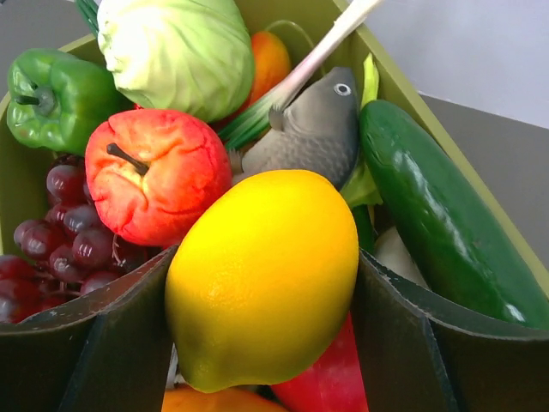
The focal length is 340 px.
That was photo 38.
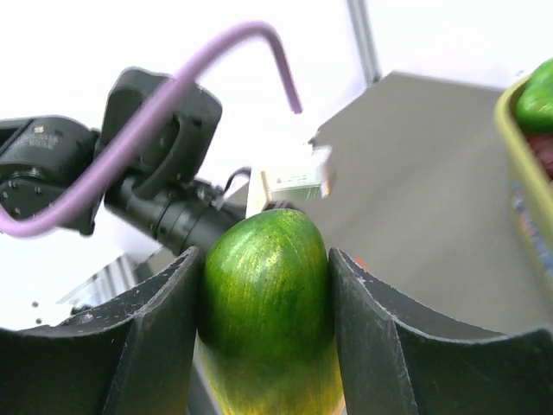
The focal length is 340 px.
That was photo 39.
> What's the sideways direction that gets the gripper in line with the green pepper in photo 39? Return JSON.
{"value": "right"}
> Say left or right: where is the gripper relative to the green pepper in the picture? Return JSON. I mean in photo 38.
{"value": "right"}
